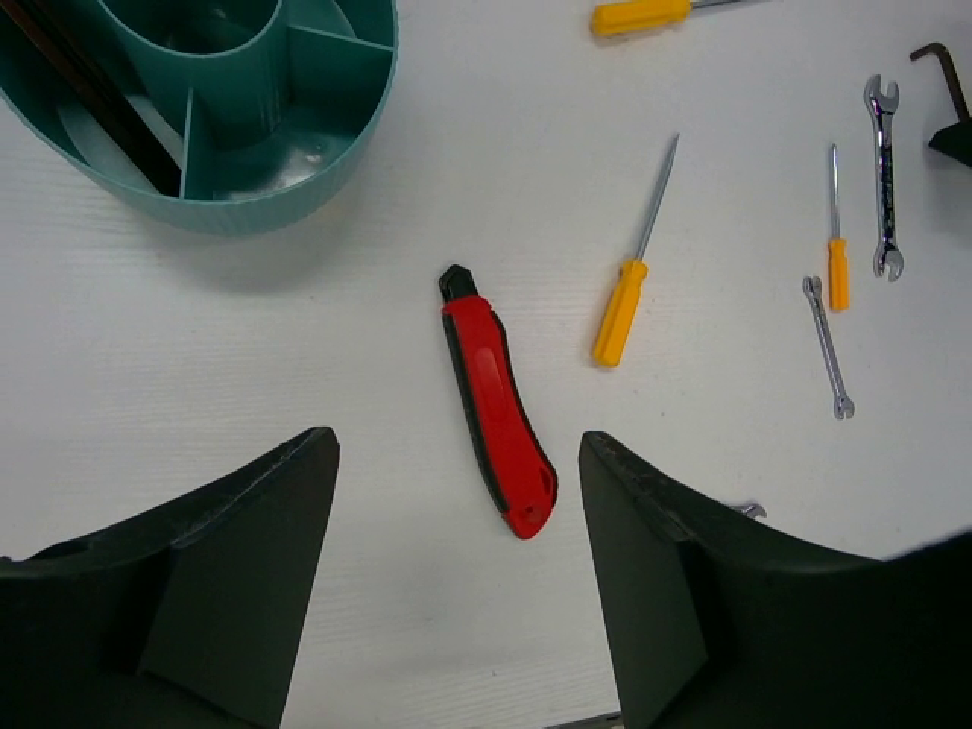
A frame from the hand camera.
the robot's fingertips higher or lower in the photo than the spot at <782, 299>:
lower
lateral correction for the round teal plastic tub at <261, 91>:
left
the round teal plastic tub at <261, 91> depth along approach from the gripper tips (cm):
15.4
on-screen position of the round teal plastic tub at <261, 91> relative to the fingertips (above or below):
above
